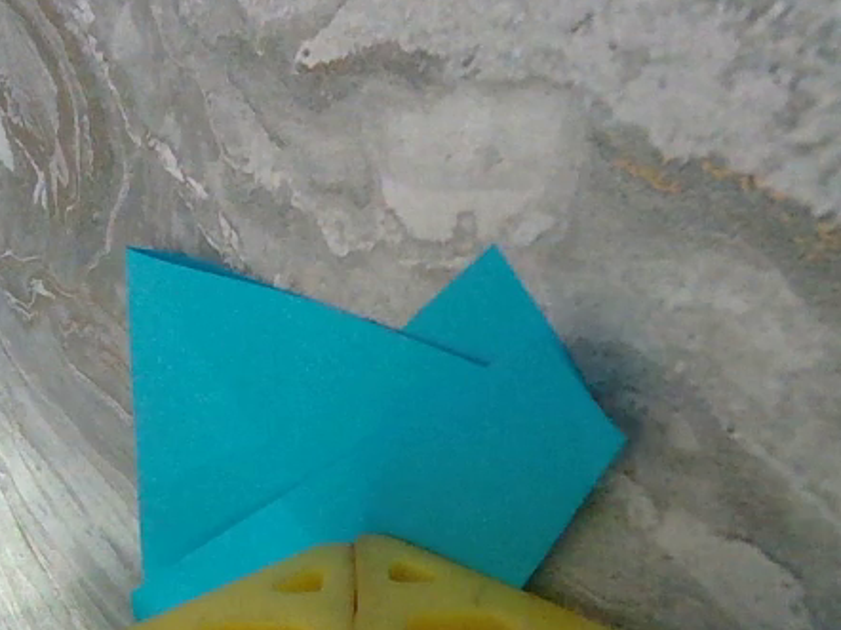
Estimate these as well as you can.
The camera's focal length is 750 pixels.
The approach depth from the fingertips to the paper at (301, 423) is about 0.012 metres.
